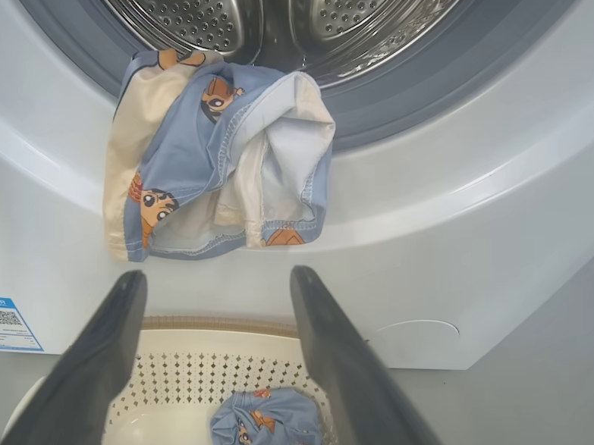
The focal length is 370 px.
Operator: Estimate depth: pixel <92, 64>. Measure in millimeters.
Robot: It's about 205 millimeters away.
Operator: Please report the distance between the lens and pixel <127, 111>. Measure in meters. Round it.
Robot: The camera is 0.21 meters from pixel <127, 111>.
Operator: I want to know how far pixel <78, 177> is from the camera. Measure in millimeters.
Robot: Maybe 246 millimeters.
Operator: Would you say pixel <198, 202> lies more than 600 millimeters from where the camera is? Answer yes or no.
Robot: No
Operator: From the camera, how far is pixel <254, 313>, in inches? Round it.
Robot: About 14 inches.
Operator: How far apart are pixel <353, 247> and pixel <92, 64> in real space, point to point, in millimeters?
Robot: Close to 230 millimeters.
